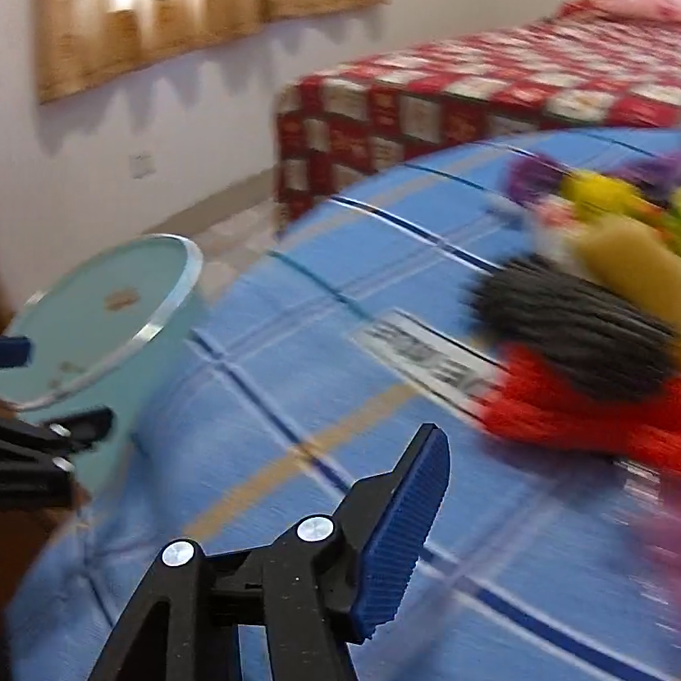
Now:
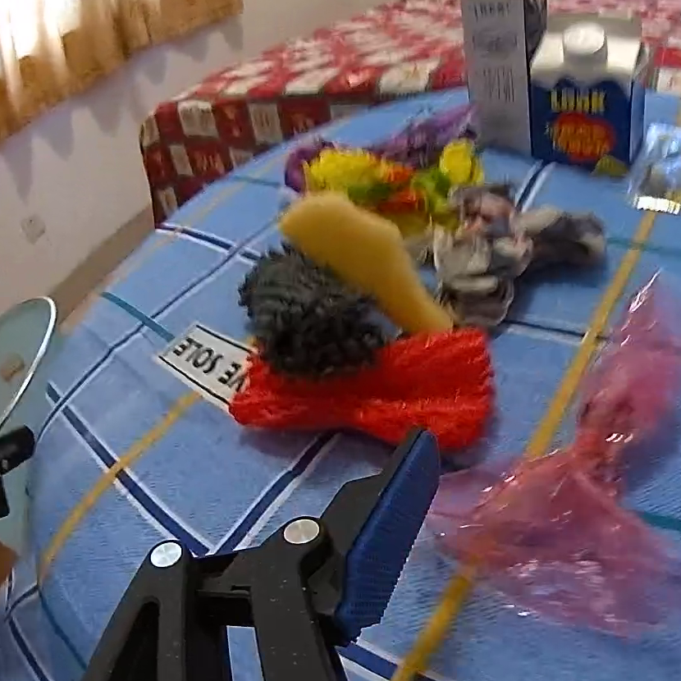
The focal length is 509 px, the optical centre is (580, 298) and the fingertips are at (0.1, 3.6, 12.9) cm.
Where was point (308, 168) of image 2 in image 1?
[570, 186]
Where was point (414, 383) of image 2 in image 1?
out of view
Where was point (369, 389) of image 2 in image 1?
[650, 419]
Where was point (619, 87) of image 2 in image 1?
out of view
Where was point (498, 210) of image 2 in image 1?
out of view
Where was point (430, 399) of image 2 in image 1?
out of view
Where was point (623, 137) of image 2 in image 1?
out of view
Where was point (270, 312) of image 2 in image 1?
[590, 329]
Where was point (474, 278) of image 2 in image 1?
out of view
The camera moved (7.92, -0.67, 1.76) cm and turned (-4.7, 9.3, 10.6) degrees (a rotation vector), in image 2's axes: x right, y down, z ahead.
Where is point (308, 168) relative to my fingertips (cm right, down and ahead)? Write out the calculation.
In image 1: (570, 186)
Lens distortion: too large to triangulate
Depth by eye ≈ 21.9 cm
Right of the camera ≈ -13.4 cm
Down from the camera ≈ -6.4 cm
Offset = (right, down, depth) - fingertips = (-13.4, -6.4, 21.9) - (0.1, 3.6, 12.9) = (-13.5, -10.0, 9.0) cm
If I closed now, would that point be between the fingertips? no
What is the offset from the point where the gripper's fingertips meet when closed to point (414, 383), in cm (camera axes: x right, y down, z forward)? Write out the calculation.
In image 1: out of view, so can't triangulate
Depth by eye ≈ 17.5 cm
Right of the camera ≈ -6.0 cm
Down from the camera ≈ 3.1 cm
Offset = (right, down, depth) - fingertips = (-6.0, 3.1, 17.5) - (0.1, 3.6, 12.9) = (-6.1, -0.5, 4.6) cm
If I closed now, would that point be between the fingertips? no
